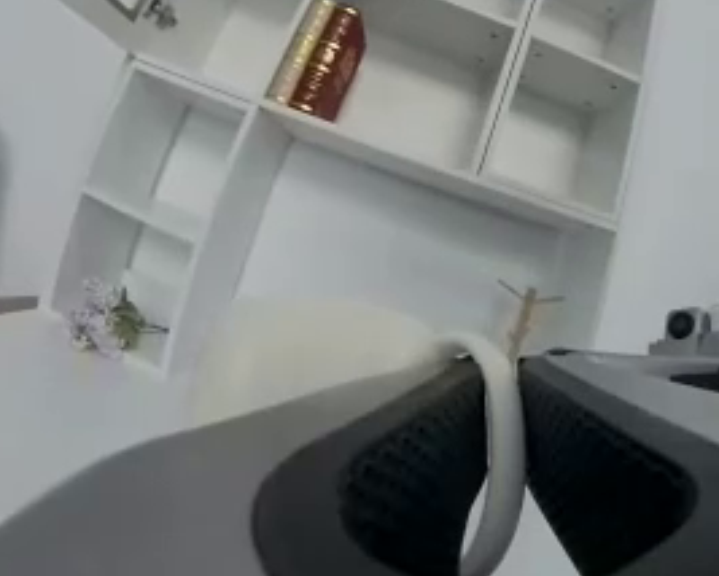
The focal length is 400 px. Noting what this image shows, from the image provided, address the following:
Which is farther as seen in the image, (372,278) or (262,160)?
(372,278)

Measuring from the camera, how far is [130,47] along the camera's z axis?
0.65 metres

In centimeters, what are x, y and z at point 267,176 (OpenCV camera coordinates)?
(-19.7, -22.4, 85.3)

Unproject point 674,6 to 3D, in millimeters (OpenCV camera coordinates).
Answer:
(889, -794, 742)

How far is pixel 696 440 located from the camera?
0.06 metres

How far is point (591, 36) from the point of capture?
78.7 centimetres

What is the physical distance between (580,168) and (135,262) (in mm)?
1051

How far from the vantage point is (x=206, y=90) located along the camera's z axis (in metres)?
0.68

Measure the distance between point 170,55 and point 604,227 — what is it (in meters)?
0.94

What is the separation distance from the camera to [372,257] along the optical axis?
0.91 m

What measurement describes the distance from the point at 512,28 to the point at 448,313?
61.9 cm

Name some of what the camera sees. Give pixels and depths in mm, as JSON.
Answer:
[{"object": "white shelf", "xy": [386, 60], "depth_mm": 857}]

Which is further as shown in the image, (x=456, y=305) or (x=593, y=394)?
(x=456, y=305)

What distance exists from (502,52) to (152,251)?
898mm

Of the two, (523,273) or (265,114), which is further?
(523,273)

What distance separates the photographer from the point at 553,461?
9.8 centimetres

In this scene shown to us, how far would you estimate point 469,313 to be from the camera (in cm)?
90.1

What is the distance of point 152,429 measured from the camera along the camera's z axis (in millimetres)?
998
